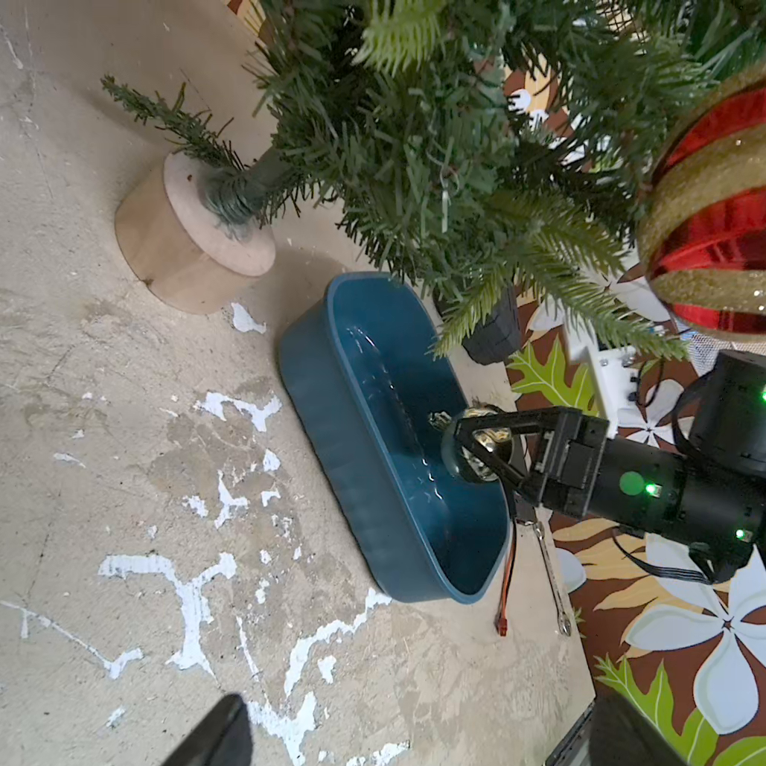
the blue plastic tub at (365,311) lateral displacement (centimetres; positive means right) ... -5.2
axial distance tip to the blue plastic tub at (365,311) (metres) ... 0.384
